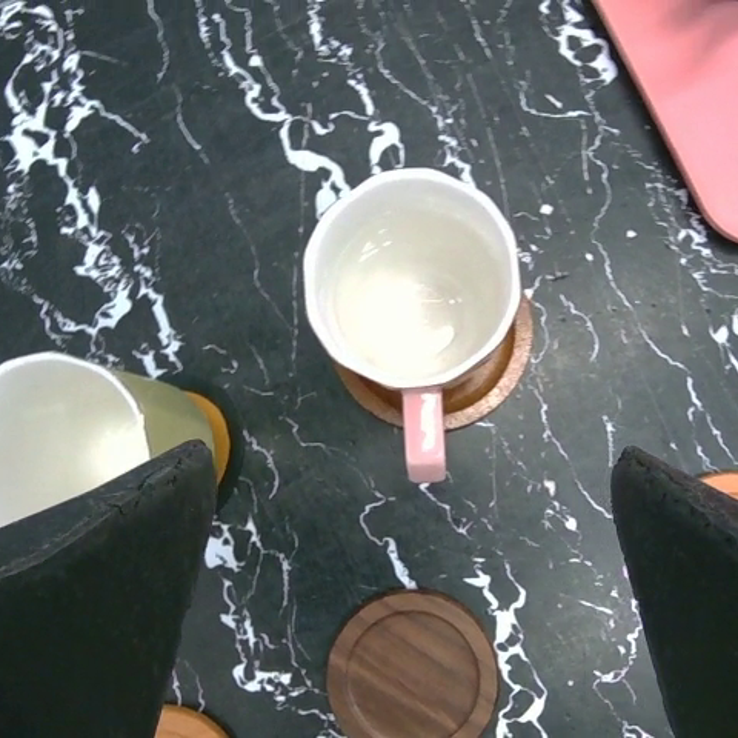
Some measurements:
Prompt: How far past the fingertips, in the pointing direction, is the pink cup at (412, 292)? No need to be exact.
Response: Roughly 121mm

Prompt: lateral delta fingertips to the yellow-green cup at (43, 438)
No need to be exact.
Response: Left: 147mm

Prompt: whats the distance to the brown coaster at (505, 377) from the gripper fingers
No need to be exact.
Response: Roughly 209mm

